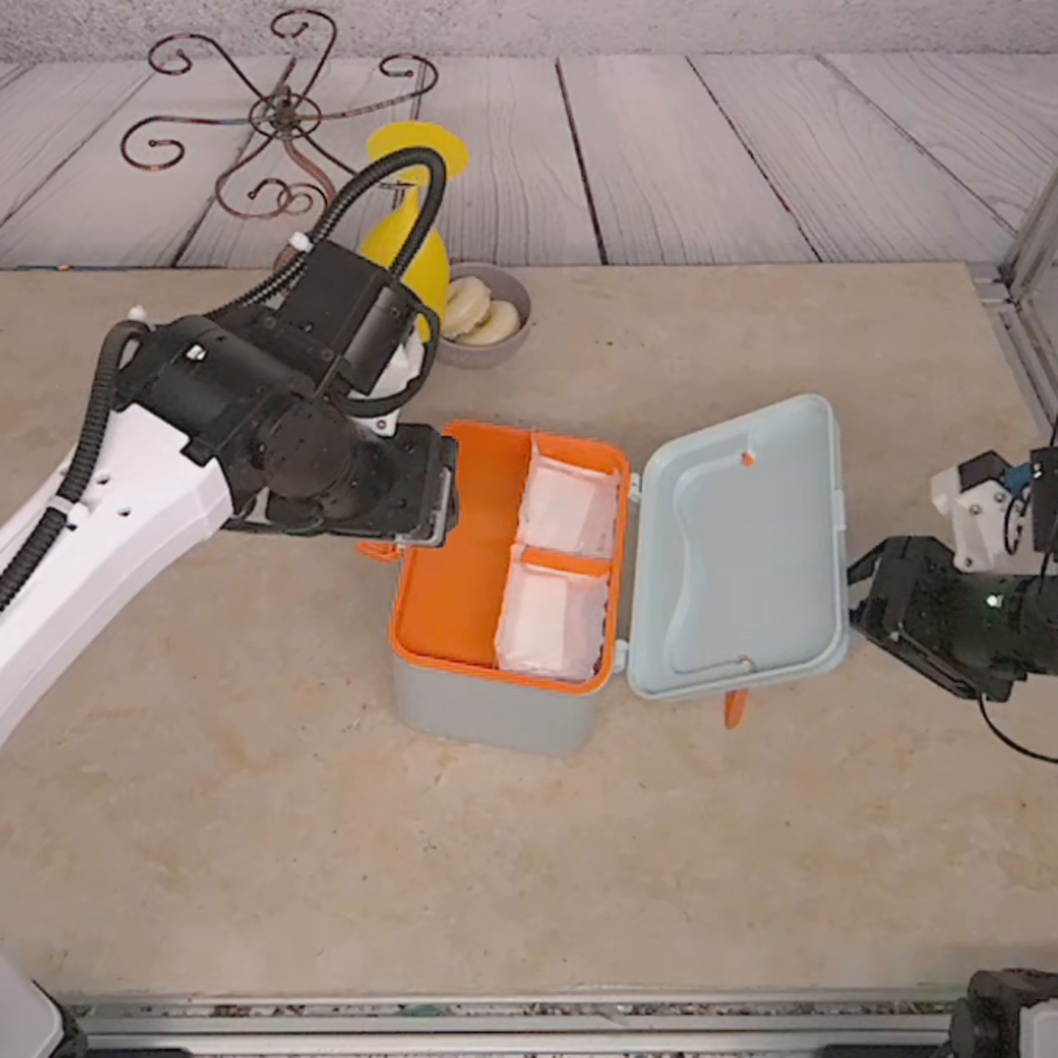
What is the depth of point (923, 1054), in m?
0.760
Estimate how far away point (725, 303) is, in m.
1.214
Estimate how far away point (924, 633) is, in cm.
70.4
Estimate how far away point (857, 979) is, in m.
0.803
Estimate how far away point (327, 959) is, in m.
0.813
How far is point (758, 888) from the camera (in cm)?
84.0
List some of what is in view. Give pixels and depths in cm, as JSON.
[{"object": "small grey bowl", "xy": [505, 287], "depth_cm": 114.1}]
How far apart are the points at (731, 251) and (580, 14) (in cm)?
34.7
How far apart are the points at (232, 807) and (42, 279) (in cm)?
60.4
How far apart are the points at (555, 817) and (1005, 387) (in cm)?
63.7
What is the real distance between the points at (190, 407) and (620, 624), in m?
0.441
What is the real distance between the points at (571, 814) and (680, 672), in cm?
15.6
